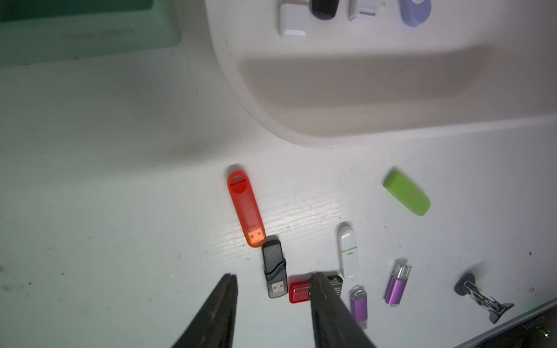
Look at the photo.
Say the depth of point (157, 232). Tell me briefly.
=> Somewhere near 15.1 cm.
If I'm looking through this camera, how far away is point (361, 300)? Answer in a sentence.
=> Point (361, 300) sits about 20.9 cm away.
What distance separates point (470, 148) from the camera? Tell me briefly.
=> Roughly 19.5 cm from the viewpoint.
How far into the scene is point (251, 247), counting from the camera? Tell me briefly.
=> Estimated at 17.2 cm.
